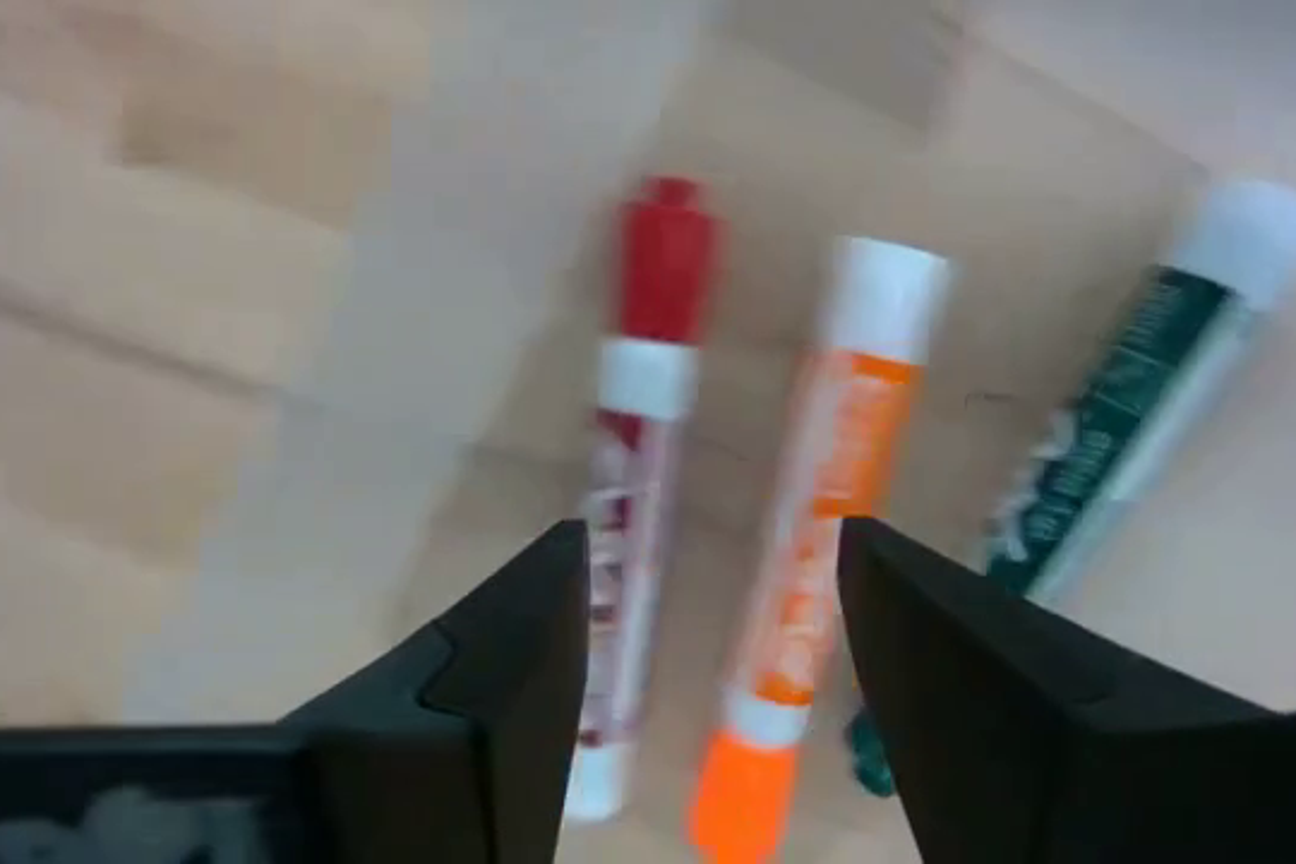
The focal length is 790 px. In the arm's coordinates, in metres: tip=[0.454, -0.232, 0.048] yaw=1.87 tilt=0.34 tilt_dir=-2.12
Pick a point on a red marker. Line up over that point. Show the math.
Red marker: at (646, 387)
Spot straight below the gripper: (763, 498)
Offset right in the image ≈ -0.020 m
Offset up in the image ≈ 0.022 m
Image right, in the arm's axes = (cos(yaw), sin(yaw)) = (cos(1.87), sin(1.87)) = (-0.295, 0.956)
Image up, in the arm's axes = (-sin(yaw), cos(yaw)) = (-0.956, -0.295)
Move = offset right × image right + offset up × image up = -0.020 × (-0.295, 0.956) + 0.022 × (-0.956, -0.295) = (-0.015, -0.026) m
New position = tip + move = (0.454, -0.232) + (-0.015, -0.026) = (0.439, -0.258) m
Length of the move = √((-0.015)² + (-0.026)²) = 0.030 m
Lined up before moving (within 0.02 m)? 0.030 ≥ 0.02, so no
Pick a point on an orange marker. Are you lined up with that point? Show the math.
Orange marker: at (860, 385)
Spot straight below the gripper: (763, 498)
Offset right in the image ≈ 0.017 m
Offset up in the image ≈ 0.023 m
Image right, in the arm's axes = (cos(yaw), sin(yaw)) = (cos(1.87), sin(1.87)) = (-0.295, 0.956)
Image up, in the arm's axes = (-sin(yaw), cos(yaw)) = (-0.956, -0.295)
Move = offset right × image right + offset up × image up = 0.017 × (-0.295, 0.956) + 0.023 × (-0.956, -0.295) = (-0.027, 0.009) m
New position = tip + move = (0.454, -0.232) + (-0.027, 0.009) = (0.427, -0.223) m
Length of the move = √((-0.027)² + 0.009²) = 0.028 m
Lined up (within 0.02 m)? 0.028 ≥ 0.02, so no
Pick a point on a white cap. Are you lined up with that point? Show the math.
White cap: at (1249, 238)
Spot straight below the gripper: (763, 498)
Offset right in the image ≈ 0.076 m
Offset up in the image ≈ 0.048 m
Image right, in the arm's axes = (cos(yaw), sin(yaw)) = (cos(1.87), sin(1.87)) = (-0.295, 0.956)
Image up, in the arm's axes = (-sin(yaw), cos(yaw)) = (-0.956, -0.295)
Move = offset right × image right + offset up × image up = 0.076 × (-0.295, 0.956) + 0.048 × (-0.956, -0.295) = (-0.068, 0.058) m
New position = tip + move = (0.454, -0.232) + (-0.068, 0.058) = (0.386, -0.174) m
Length of the move = √((-0.068)² + 0.058²) = 0.089 m
Lined up (within 0.02 m)? 0.089 ≥ 0.02, so no
